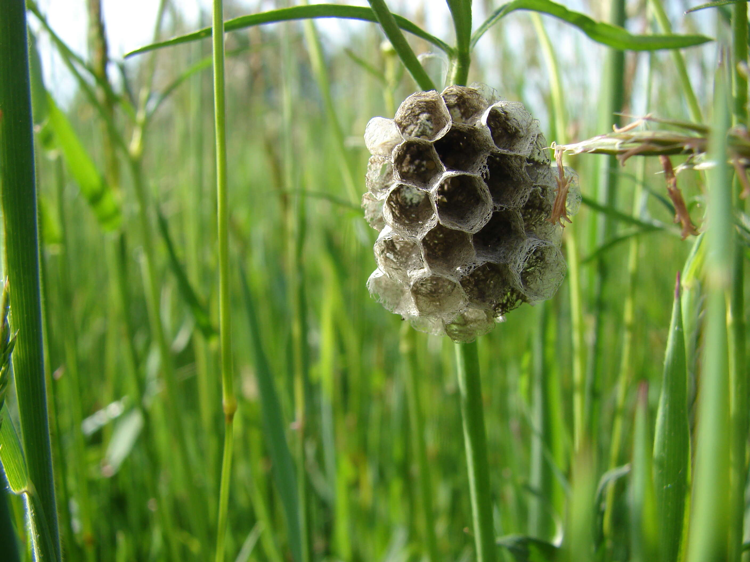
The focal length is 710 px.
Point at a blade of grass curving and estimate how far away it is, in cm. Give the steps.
Location: (298, 15)
Endpoints: (125, 53), (445, 42)
Span in pixels = √((445 − 125)² + (53 − 42)²) = 320 px
Physical span ≈ 3.1 cm
Distance from the camera = focal length × physical span ÷ span in pixels = 710 × 3.1 ÷ 320 = 6.9 cm
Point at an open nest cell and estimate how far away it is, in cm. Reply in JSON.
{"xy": [463, 202], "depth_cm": 7.4}
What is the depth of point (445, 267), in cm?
6.9
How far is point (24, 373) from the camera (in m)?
0.062
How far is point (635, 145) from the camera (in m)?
0.059
